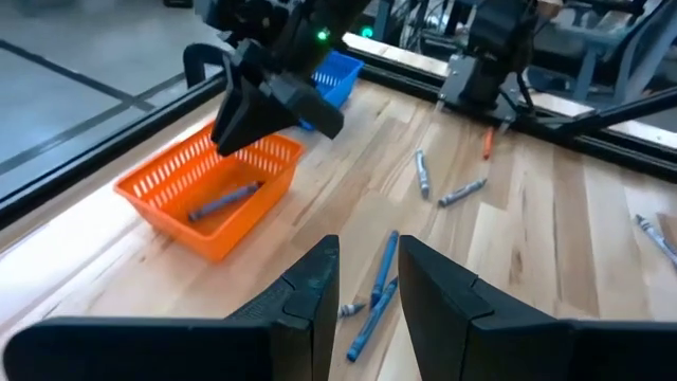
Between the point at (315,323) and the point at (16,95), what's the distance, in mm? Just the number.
2622
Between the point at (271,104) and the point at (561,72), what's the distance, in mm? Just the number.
1874
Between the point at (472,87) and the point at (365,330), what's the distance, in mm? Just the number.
431
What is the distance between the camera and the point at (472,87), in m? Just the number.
0.549
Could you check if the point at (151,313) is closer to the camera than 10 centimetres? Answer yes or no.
No.
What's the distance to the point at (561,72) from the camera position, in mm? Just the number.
1675
